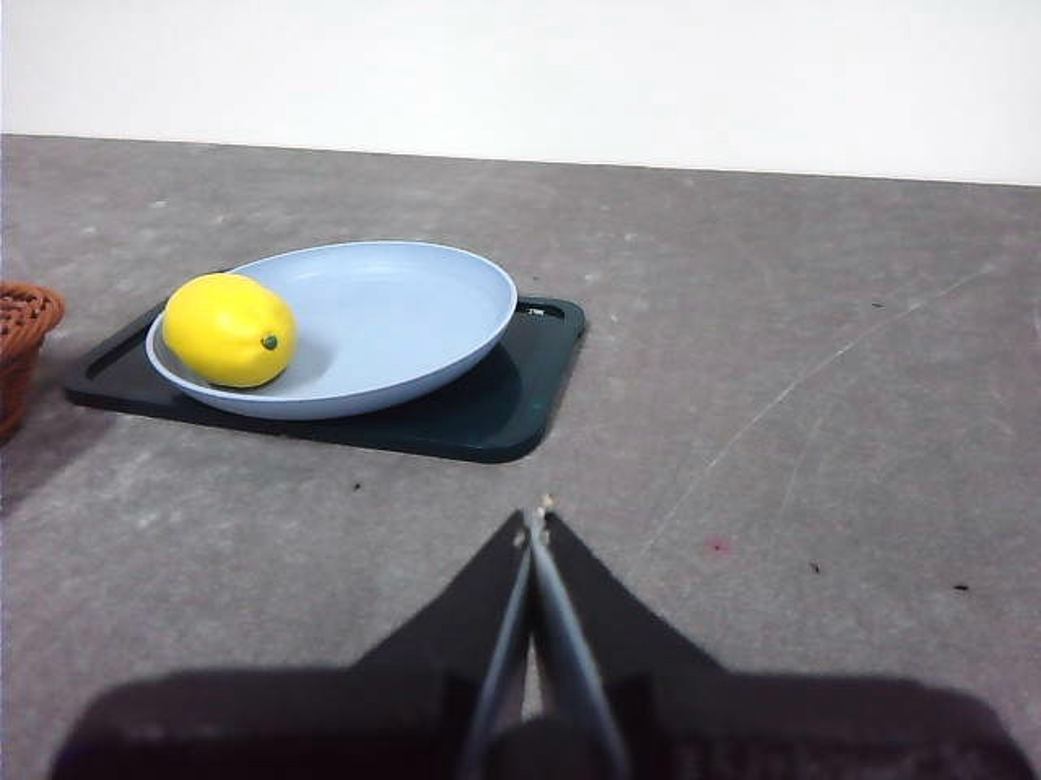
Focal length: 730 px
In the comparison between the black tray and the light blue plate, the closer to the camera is the black tray.
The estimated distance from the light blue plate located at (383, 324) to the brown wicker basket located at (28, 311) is eighteen centimetres.
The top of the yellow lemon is six centimetres above the table.
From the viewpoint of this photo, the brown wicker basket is thirty-four centimetres away.
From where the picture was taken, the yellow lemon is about thirty-five centimetres away.
